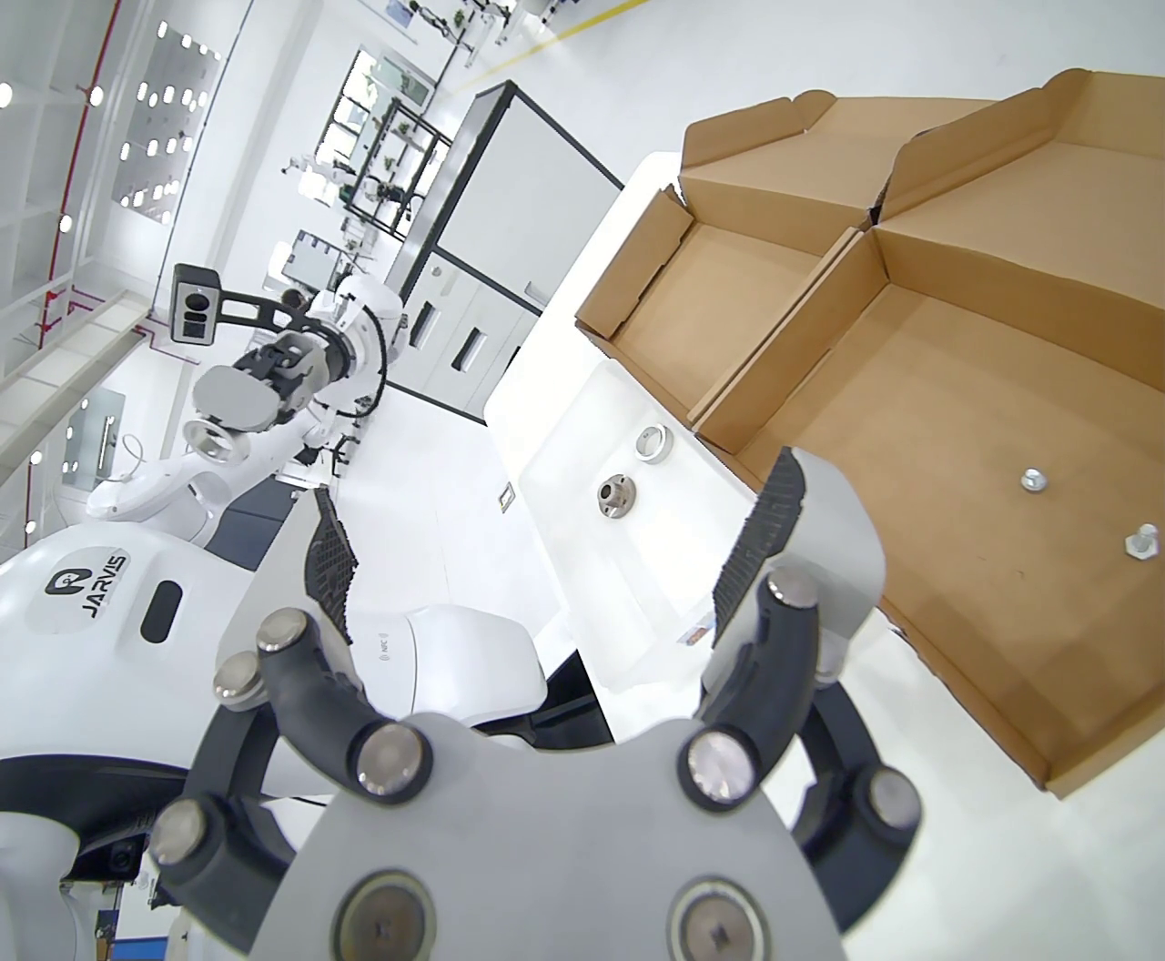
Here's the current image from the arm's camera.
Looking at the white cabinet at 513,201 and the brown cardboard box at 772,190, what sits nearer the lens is the brown cardboard box.
